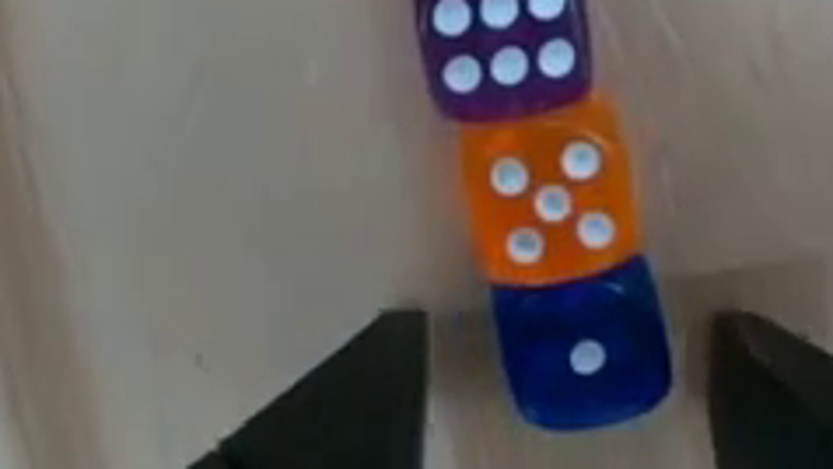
Q1. Jaw opening for the orange tiny die at pixel x=544, y=162, in centimetres?
A1. 1.4

Q2. Estimate how far from the lens the blue end die at pixel x=582, y=330 is. (in centimetres)
A2. 9.7

Q3. To grasp the blue end die at pixel x=582, y=330, what opening width is needed, in centimetres?
A3. 1.4

Q4. Give the depth of the orange tiny die at pixel x=544, y=162 relative to the camera. (in centimetres)
A4. 9.4

